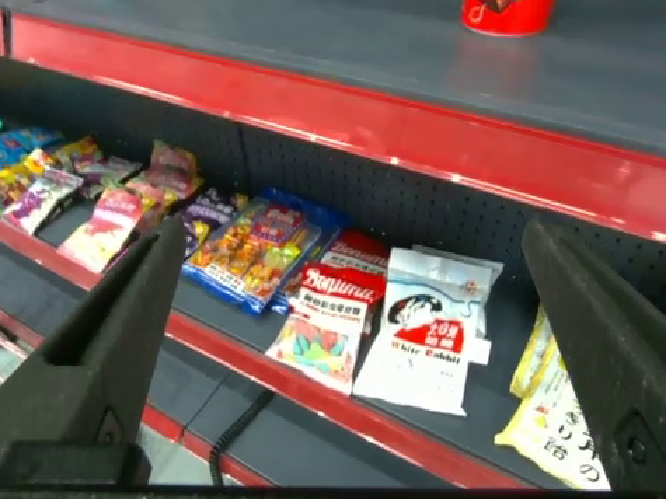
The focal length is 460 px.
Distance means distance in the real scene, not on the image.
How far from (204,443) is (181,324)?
0.42 meters

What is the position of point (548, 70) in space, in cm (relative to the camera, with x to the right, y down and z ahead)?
(14.4, -12.0, 31.1)

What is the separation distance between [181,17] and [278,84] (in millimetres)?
162

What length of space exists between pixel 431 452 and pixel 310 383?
0.17 meters

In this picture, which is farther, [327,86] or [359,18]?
[359,18]

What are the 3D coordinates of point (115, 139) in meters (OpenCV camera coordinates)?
(-0.480, -0.243, 0.998)

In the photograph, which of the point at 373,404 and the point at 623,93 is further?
the point at 373,404

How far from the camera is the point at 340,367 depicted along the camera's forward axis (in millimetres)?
601

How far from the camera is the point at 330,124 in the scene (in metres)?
0.30

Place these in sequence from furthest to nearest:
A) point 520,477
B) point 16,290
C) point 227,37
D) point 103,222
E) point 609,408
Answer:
point 16,290 > point 103,222 > point 520,477 > point 227,37 > point 609,408

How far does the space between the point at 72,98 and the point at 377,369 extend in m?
0.88

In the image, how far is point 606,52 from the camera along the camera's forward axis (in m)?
0.34

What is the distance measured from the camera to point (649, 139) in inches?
9.63

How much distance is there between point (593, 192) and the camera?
25.1cm

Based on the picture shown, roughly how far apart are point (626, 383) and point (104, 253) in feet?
2.65

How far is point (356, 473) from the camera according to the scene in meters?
0.92

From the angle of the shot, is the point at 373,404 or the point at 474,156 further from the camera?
the point at 373,404

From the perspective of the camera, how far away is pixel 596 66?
0.32 m

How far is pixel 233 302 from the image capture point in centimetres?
67.4

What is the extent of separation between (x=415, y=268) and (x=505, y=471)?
0.27m

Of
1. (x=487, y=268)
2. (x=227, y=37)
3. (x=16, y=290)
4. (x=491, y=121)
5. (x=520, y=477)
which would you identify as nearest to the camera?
(x=491, y=121)

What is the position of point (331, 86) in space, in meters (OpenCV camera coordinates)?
(-0.001, -0.106, 0.299)

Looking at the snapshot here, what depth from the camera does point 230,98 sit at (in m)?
0.33
